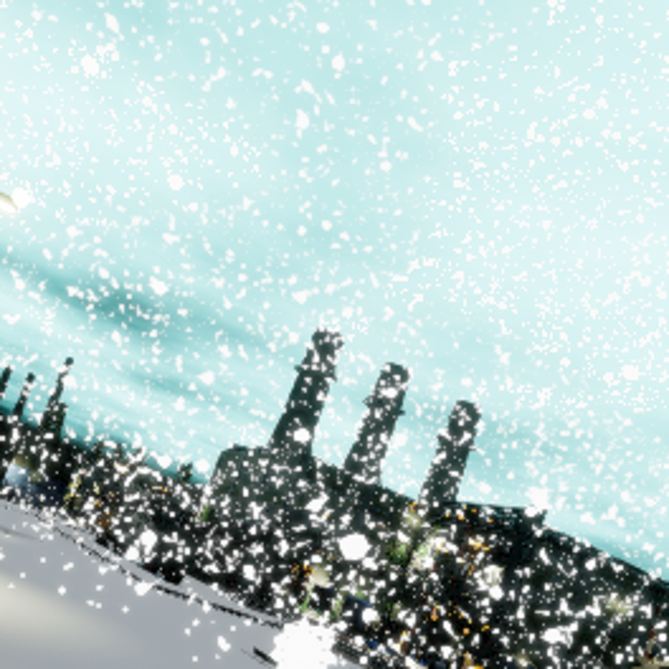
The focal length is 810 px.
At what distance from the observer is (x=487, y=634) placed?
3095 cm

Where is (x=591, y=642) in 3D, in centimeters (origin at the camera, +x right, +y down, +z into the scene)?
(2438, 2951, 7334)

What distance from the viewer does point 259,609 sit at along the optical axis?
53.6 meters

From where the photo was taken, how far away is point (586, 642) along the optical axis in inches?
2875

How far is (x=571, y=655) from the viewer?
72037mm

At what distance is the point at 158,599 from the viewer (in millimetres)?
36950

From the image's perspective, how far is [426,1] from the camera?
15.1m

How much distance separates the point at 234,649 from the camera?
2723 centimetres

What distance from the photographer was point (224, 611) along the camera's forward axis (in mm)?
43339

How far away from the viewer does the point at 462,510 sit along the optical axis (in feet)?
117
